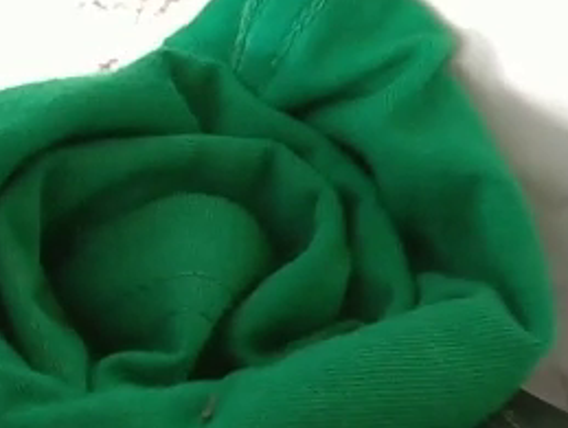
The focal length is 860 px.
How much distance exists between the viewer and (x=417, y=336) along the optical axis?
0.335 ft

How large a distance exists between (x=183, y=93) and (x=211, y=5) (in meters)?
0.021

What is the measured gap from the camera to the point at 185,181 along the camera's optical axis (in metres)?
0.121

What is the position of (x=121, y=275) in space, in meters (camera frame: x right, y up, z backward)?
(-0.022, -0.008, -0.113)

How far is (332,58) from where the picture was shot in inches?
5.09

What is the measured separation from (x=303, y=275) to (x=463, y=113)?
0.035 m

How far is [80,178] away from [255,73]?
0.110 ft

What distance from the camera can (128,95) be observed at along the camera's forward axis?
0.121 metres

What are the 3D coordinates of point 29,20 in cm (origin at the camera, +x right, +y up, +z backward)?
(-6.0, 4.5, -20.0)

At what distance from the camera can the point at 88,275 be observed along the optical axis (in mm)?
114

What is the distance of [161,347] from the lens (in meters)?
0.109

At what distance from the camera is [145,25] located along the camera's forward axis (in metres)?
0.174

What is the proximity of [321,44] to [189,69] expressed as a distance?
0.065ft

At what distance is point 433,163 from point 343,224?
0.59 inches

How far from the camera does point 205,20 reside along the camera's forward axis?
5.50 inches

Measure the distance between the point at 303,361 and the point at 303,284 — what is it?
17 millimetres

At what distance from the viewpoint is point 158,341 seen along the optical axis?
0.362 feet

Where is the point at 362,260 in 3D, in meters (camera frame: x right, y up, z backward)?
(0.011, -0.007, -0.122)
